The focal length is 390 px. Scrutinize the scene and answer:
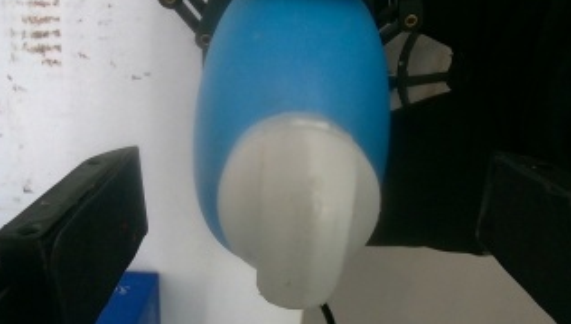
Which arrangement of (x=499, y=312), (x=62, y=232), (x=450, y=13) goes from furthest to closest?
1. (x=499, y=312)
2. (x=450, y=13)
3. (x=62, y=232)

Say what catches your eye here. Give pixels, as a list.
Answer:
- white cap (299,212)

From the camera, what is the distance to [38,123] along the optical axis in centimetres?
32.1

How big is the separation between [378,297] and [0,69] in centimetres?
130.3

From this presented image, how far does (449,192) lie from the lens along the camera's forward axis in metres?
0.495

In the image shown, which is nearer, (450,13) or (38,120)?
(38,120)

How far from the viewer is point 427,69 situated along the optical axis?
1.173 meters

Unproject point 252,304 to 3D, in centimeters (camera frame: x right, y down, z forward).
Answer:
(-3.6, 15.0, 42.0)

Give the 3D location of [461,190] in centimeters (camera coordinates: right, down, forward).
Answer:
(21.3, 3.5, 48.6)

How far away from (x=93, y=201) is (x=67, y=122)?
29.4cm

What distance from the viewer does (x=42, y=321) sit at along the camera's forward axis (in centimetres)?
6.3

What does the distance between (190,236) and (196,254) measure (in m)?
0.021

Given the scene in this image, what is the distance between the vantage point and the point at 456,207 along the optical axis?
1.631ft

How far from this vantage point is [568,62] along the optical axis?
1.171 ft

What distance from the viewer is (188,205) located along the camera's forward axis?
14.59 inches

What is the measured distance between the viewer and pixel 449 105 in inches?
19.34

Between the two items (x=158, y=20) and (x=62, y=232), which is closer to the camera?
(x=62, y=232)

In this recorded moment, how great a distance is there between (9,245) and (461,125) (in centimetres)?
48.9
